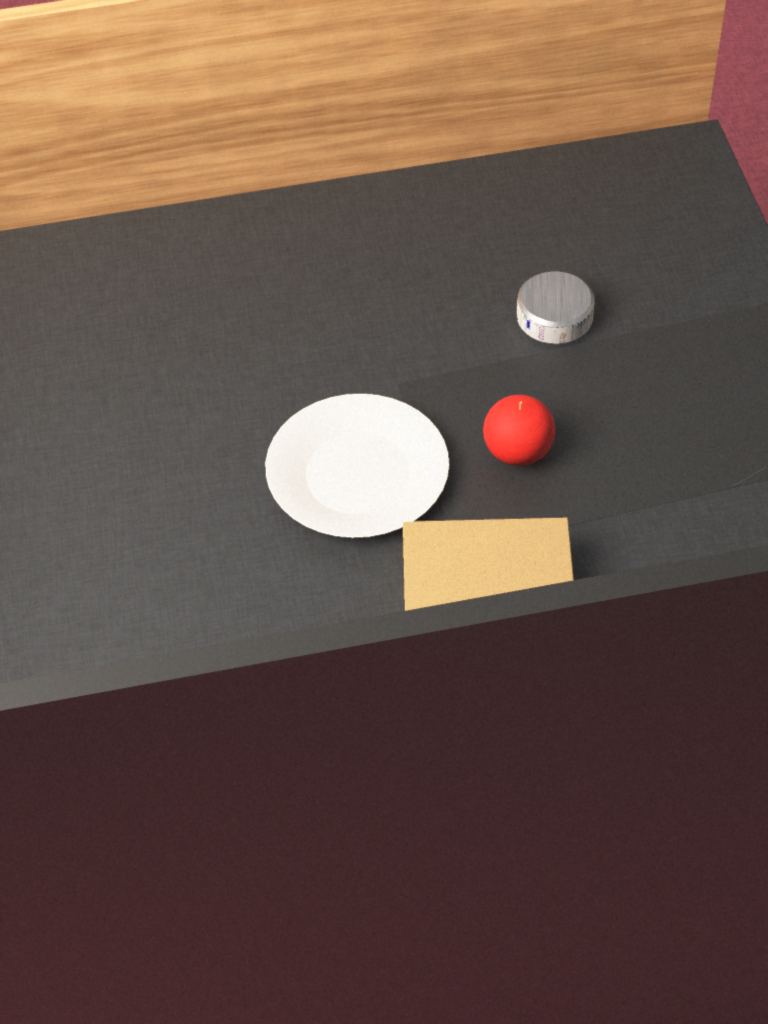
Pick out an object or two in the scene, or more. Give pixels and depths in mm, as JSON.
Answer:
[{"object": "plate", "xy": [357, 465], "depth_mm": 1892}]

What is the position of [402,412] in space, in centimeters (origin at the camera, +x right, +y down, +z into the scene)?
(2.0, -10.6, 191.7)

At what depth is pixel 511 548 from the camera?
1.764 metres

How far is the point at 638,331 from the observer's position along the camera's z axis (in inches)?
78.82

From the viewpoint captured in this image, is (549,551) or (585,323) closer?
(549,551)

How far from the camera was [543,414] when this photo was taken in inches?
72.92

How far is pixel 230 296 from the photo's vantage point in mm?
2051

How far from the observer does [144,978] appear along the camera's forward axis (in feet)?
4.910

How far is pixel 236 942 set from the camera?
4.846 ft

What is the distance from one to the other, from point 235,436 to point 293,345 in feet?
0.467

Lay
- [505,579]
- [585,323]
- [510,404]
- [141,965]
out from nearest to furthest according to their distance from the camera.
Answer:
[141,965], [505,579], [510,404], [585,323]

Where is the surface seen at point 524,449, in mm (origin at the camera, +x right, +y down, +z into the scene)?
(144, -64, 1846)

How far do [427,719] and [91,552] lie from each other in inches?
26.70

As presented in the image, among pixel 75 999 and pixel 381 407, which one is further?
pixel 381 407

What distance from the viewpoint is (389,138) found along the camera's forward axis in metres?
2.205

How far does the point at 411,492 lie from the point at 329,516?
0.090 meters

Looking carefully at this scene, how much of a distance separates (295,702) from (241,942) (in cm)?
36.3

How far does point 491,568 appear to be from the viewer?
1750 mm
